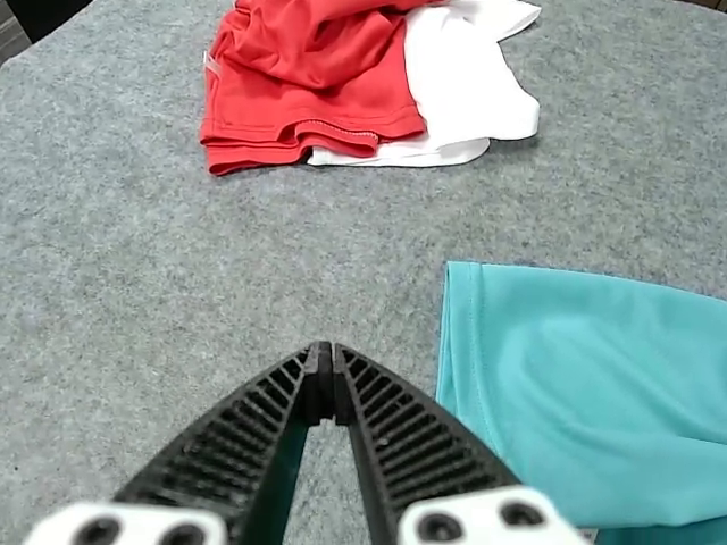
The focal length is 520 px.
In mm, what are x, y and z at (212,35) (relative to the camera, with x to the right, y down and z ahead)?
(-122, -205, 454)

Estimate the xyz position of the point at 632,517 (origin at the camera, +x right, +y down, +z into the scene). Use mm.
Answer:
(125, 110, 229)

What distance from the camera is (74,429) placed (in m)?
0.30

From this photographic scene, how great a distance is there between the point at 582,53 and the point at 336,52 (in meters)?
0.19

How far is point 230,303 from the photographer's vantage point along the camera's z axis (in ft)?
1.05

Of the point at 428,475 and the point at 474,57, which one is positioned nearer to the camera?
the point at 428,475

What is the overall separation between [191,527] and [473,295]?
238 mm

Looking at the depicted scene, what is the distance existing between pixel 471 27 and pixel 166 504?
1.405 feet

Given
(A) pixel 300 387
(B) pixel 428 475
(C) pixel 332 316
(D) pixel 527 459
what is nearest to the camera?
(B) pixel 428 475

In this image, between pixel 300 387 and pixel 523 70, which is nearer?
pixel 300 387

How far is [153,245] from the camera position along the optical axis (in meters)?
0.35

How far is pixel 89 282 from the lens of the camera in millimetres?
347

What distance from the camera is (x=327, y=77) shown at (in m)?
0.40

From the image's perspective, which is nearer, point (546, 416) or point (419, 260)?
point (546, 416)

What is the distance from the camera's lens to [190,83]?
42.8 cm

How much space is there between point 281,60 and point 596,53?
245 millimetres

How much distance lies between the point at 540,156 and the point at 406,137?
95 millimetres

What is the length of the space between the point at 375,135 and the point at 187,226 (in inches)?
5.84

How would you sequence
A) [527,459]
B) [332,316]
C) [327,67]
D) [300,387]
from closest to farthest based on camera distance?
[300,387] < [527,459] < [332,316] < [327,67]

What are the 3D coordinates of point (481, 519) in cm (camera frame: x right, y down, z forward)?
(1.8, 3.6, 7.4)

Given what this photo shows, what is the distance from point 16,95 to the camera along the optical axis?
45.7 centimetres

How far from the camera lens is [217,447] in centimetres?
9.3

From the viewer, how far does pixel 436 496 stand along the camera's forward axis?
81mm
